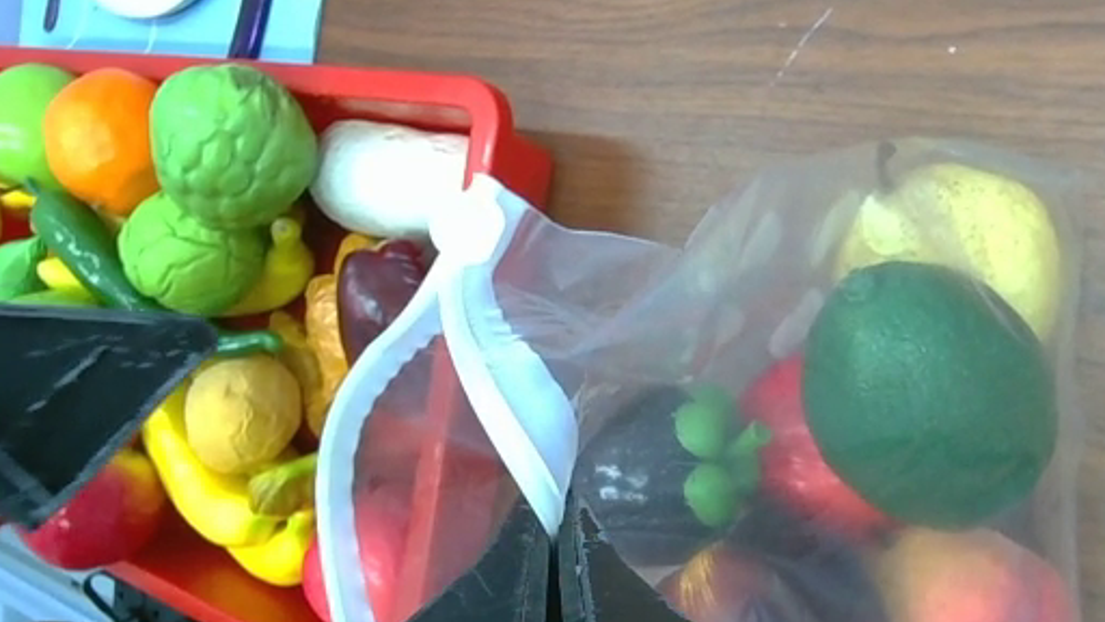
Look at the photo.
With the camera looking straight north, which compass direction, east or west, leads from the pale yellow-green fruit located at (1004, 212) toward the orange located at (98, 115)? Answer: west
The gripper is over the orange located at (98, 115) and must go to the pale yellow-green fruit located at (1004, 212). Which way across the image should it move, right or left? Answer: right
Dragging both straight at the camera, does the orange located at (98, 115) reach it before the pale yellow-green fruit located at (1004, 212)? Answer: no
